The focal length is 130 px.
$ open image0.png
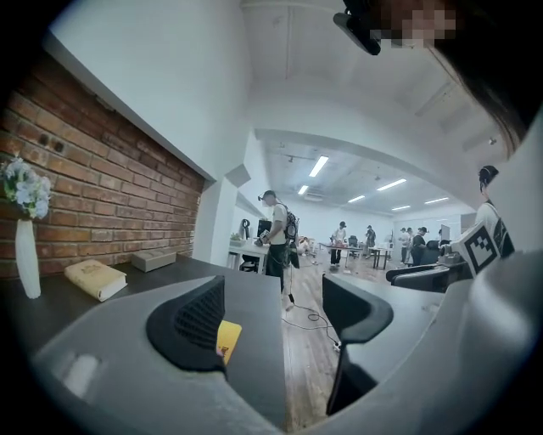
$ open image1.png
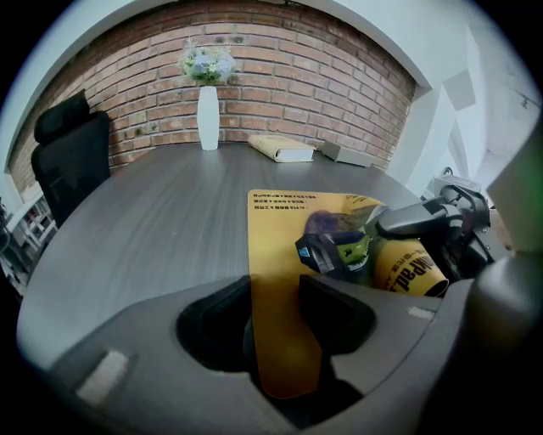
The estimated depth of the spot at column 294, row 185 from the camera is 0.9 feet.
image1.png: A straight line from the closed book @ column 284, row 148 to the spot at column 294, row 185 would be 0.5 feet long.
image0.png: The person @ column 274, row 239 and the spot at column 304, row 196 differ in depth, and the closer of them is the person @ column 274, row 239.
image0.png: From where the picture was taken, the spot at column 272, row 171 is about 13.8 feet away.
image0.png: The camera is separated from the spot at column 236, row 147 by 3.7 feet.
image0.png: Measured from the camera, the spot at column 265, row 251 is 5.5 feet away.
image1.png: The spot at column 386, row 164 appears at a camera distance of 2.4 feet.
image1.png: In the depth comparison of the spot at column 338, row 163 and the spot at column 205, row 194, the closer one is the spot at column 205, row 194.
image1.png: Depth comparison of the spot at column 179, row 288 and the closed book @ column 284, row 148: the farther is the closed book @ column 284, row 148.
